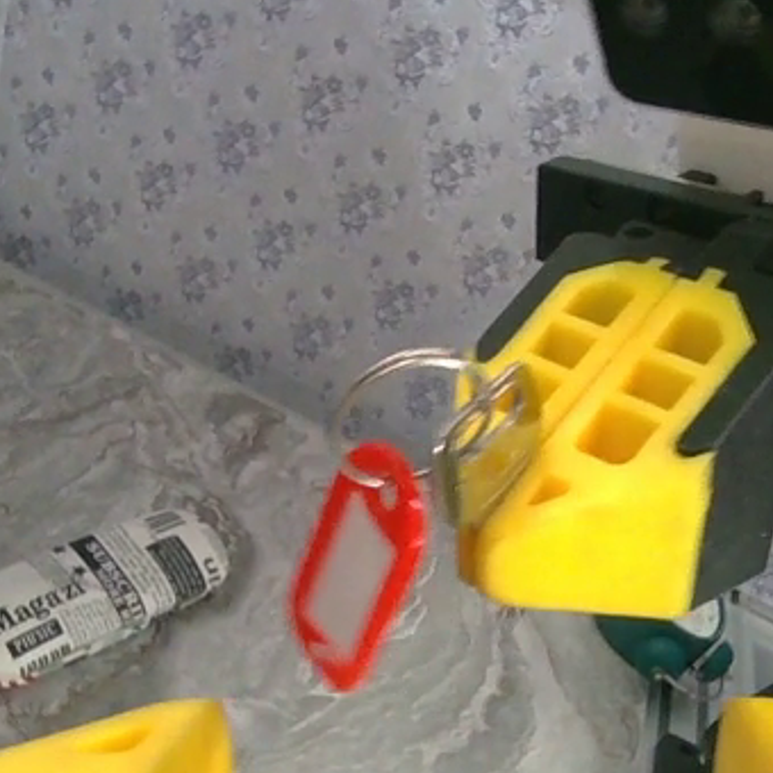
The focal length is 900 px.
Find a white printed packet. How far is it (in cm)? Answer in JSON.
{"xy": [44, 614], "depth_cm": 45.7}
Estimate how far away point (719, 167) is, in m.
0.191
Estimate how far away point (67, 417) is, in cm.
63.6
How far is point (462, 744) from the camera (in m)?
0.544
